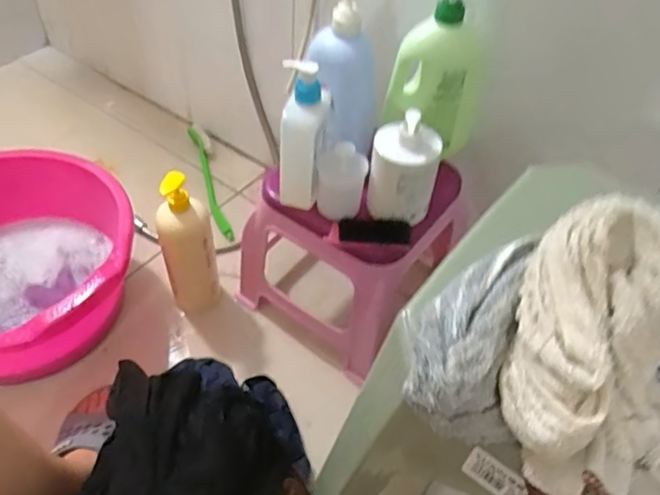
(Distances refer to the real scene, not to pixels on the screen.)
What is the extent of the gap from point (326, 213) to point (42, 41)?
1160mm

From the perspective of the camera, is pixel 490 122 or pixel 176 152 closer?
pixel 490 122

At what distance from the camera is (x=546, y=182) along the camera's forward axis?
0.489 m

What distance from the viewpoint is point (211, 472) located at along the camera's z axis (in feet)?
1.813

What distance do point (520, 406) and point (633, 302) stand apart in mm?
80

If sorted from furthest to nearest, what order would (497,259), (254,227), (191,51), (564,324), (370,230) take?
(191,51), (254,227), (370,230), (497,259), (564,324)

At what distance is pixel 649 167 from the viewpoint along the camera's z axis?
69.2cm

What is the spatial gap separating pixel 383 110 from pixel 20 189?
64.5 centimetres

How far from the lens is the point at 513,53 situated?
714 mm

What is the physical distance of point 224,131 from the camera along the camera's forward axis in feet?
4.264

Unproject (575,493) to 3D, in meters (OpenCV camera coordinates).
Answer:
(0.129, 0.130, 0.289)

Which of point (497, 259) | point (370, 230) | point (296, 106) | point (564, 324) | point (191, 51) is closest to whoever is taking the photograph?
point (564, 324)

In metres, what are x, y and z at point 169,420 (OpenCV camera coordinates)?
(-0.174, 0.188, 0.586)

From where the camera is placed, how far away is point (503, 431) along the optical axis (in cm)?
31.3

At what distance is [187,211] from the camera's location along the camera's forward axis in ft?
2.645

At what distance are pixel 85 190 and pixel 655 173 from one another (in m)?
0.884

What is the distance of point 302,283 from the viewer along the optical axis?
1030mm

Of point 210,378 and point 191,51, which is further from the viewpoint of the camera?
point 191,51

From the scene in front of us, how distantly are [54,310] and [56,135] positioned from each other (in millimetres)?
756

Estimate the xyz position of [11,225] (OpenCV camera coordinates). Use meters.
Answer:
(-0.576, -0.040, 0.978)

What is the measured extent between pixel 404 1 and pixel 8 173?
69.5 centimetres

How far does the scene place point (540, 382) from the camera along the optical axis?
28.9cm

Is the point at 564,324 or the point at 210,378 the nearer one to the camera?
the point at 564,324
